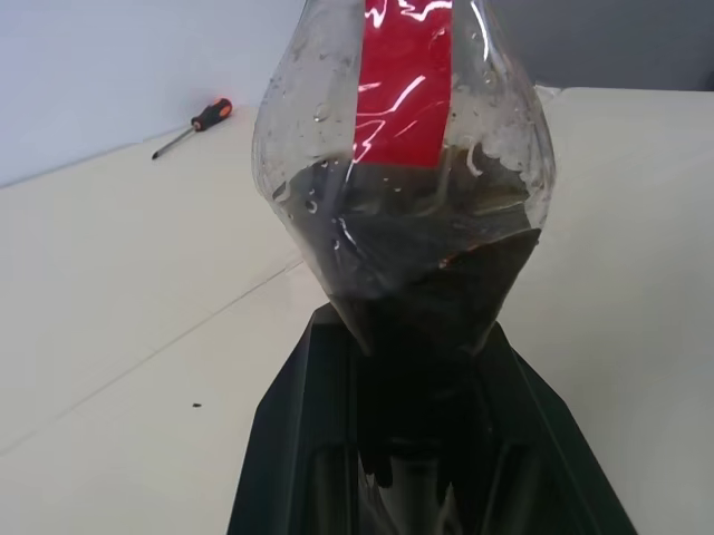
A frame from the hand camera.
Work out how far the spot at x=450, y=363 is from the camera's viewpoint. approximately 2.5 inches
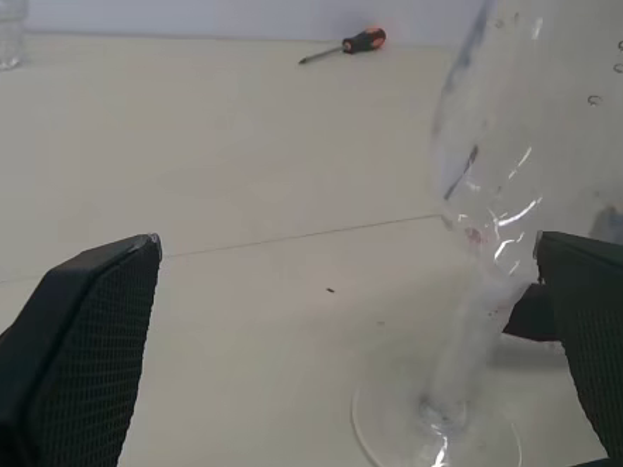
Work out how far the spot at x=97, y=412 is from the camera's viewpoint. approximately 2.9 inches
